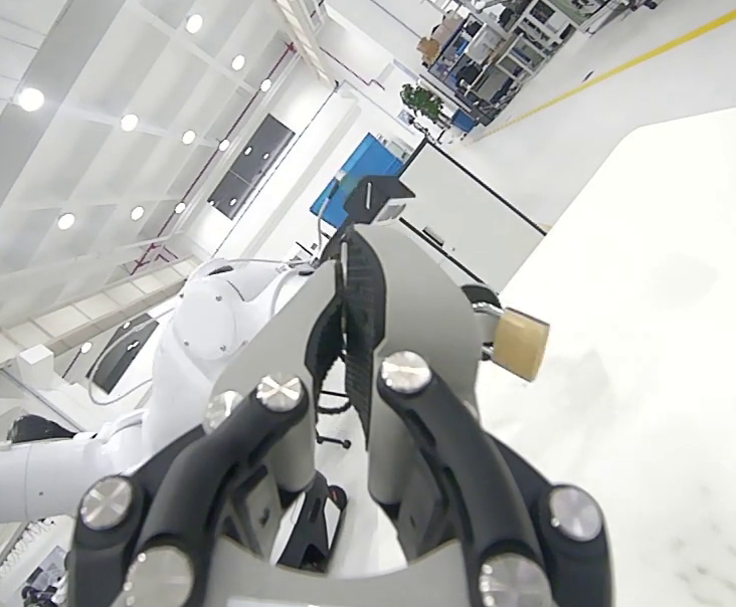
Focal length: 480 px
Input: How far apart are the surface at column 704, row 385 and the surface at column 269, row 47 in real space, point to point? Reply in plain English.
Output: Around 6.64 m.
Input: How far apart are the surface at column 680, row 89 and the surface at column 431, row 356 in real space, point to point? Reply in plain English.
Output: Around 2.93 m.
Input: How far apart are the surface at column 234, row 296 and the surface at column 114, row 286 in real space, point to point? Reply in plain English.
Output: Around 6.67 m.
